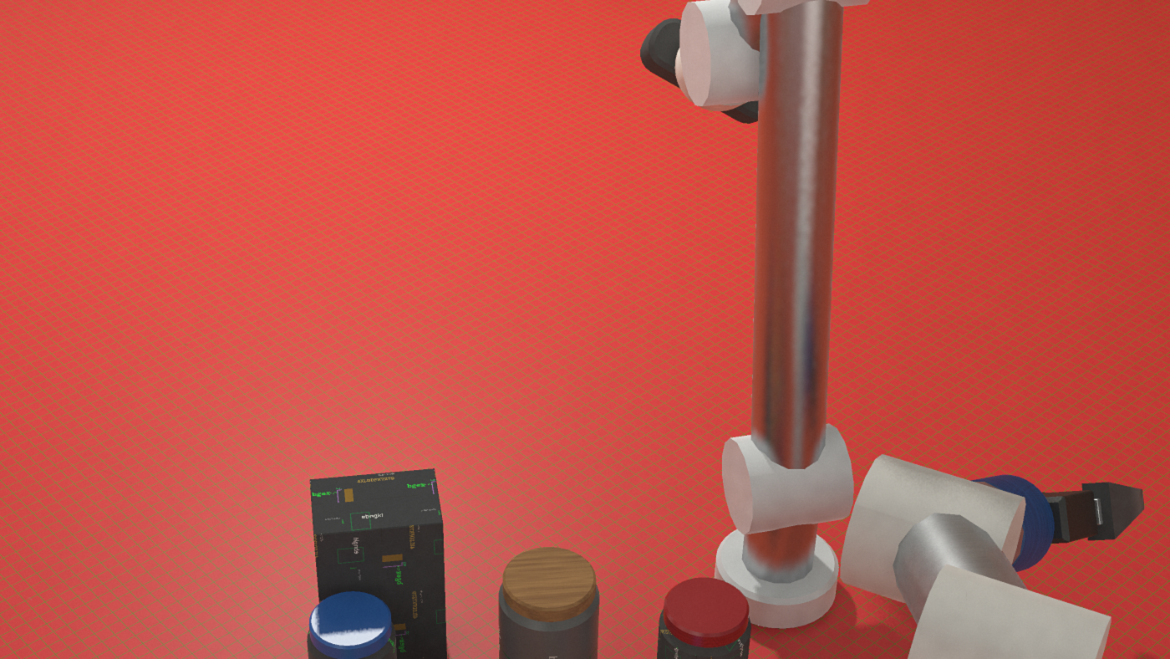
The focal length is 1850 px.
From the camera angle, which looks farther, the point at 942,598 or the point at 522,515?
the point at 522,515

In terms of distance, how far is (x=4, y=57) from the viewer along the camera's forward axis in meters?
2.400

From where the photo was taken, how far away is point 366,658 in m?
1.411

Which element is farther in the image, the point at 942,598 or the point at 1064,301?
the point at 1064,301

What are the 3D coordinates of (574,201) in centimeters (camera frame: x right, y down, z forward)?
(-1.2, -14.7, 213.9)

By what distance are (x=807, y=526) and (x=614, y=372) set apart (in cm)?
38.2

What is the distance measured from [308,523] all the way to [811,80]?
63.2cm

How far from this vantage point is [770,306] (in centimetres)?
145.1

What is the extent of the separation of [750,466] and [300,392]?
1.748 ft

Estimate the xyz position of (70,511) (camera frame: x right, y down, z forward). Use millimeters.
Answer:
(-467, 165, 1679)

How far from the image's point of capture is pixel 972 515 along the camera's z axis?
4.130 ft

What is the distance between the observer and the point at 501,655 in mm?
1465

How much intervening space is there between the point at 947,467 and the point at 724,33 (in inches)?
22.33

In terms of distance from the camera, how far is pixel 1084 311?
6.494 feet

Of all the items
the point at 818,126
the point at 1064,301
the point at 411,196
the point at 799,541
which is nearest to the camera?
the point at 818,126

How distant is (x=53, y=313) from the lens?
193.3cm

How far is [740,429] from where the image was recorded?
1800mm
